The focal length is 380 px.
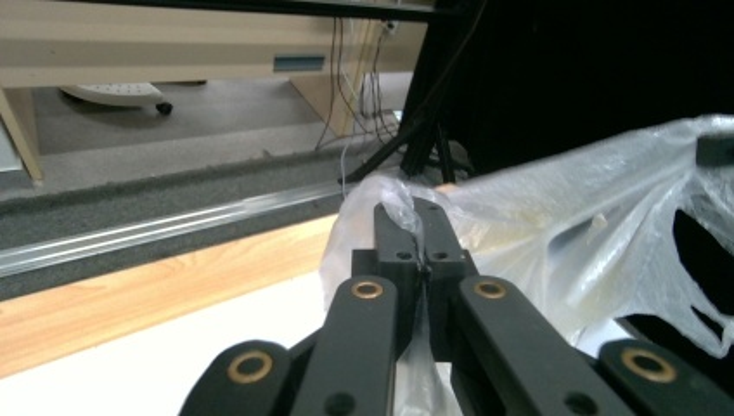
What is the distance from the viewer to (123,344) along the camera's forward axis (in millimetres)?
358

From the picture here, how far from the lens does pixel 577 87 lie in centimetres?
107.4

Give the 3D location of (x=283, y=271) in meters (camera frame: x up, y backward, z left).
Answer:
(-0.081, -0.485, 0.109)

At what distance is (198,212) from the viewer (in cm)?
125.3

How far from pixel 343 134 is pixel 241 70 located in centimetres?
56.8

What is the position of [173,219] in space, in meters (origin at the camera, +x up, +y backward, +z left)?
(-0.036, -1.211, 0.626)

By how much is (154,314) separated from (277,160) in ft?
3.949

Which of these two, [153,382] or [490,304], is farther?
[153,382]

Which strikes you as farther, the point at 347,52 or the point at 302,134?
the point at 302,134

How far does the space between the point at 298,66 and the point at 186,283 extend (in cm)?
117.9

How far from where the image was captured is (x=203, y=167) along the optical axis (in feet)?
4.678

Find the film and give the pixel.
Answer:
(407, 212)

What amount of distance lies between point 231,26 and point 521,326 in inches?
54.40

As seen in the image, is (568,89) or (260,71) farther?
(260,71)

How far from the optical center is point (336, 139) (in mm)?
1763

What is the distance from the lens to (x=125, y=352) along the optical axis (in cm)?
35.4

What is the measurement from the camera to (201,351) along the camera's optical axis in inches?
14.63

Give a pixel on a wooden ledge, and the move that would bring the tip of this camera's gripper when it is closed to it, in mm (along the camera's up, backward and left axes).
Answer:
(148, 293), offset (-89, -306, 256)

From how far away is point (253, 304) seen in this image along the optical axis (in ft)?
1.380
